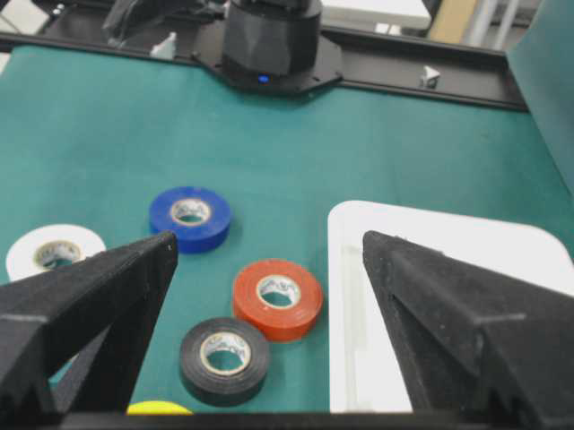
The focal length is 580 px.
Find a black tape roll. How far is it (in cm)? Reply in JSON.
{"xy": [212, 385], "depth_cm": 39.3}
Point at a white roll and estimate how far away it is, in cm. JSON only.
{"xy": [42, 248], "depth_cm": 46.8}
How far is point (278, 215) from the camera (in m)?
0.558
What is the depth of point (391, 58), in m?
0.847
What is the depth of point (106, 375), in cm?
12.0
